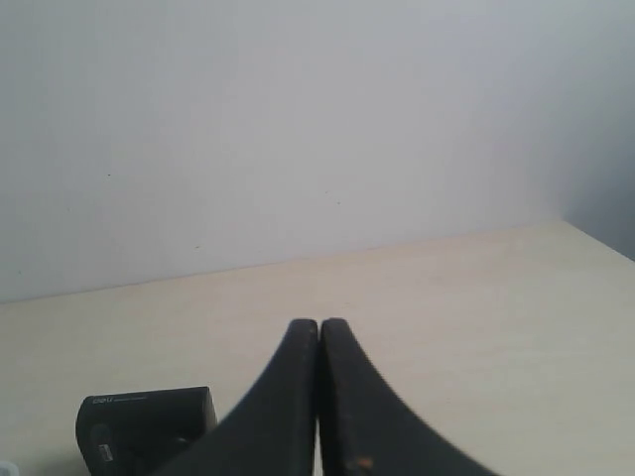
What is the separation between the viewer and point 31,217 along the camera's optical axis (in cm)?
67.8

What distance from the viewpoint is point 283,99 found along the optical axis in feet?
2.067

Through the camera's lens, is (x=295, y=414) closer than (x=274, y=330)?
Yes

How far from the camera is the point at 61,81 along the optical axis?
602 millimetres

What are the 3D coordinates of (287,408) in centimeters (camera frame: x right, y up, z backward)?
(-0.5, -3.0, -7.8)

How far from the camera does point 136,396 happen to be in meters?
0.370

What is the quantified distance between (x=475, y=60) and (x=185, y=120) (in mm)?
380

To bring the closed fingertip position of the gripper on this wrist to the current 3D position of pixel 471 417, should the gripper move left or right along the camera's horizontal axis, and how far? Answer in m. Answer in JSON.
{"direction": "right", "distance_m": 0.130}

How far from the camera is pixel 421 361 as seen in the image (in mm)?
486

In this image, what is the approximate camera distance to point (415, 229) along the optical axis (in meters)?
0.730

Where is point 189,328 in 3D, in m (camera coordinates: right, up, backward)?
(-0.155, -0.134, -0.599)

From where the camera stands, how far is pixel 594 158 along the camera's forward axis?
0.699 meters

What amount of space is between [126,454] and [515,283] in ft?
1.514

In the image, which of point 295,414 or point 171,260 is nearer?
point 295,414

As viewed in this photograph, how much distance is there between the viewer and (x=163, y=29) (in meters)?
0.583

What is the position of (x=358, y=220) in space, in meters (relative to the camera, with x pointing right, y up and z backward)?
(0.062, -0.002, -0.717)

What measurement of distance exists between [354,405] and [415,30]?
23.58 inches

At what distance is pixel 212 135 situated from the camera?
0.644 metres

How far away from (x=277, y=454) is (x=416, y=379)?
429mm

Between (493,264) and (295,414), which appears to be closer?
(295,414)

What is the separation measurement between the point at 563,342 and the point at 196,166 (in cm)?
48.1

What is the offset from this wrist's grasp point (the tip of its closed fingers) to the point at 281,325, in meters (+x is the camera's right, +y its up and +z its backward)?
(-0.041, -0.095, -0.460)

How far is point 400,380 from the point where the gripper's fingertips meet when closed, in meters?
0.375

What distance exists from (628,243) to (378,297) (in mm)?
442

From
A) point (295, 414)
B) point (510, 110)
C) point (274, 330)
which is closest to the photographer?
point (295, 414)

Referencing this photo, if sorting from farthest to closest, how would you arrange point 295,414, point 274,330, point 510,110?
point 510,110
point 274,330
point 295,414

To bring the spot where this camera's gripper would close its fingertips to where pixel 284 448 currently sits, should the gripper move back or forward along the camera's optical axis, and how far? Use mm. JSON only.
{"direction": "back", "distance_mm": 54}
